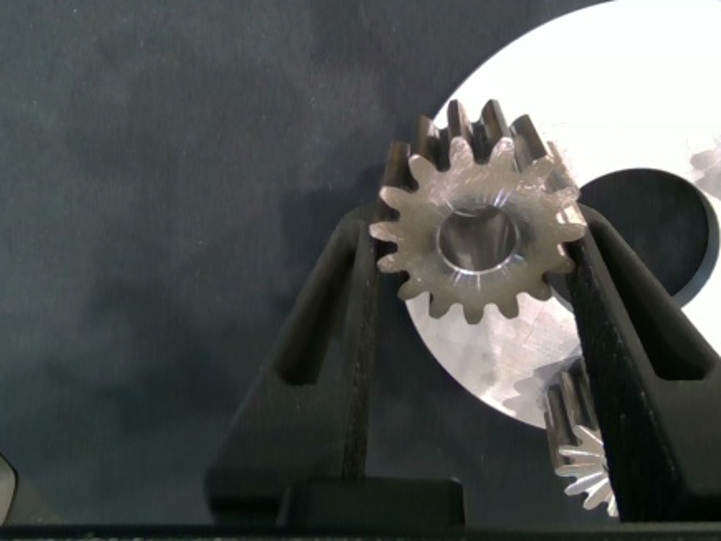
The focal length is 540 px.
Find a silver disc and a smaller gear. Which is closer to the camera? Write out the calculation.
Silver disc: at (710, 95), depth ≈ 13.7 cm
Smaller gear: at (480, 247), depth ≈ 11.1 cm
Comparison: 11.1 < 13.7
Closer: smaller gear
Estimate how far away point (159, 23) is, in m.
0.150
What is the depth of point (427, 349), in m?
0.183
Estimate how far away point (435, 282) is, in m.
0.111
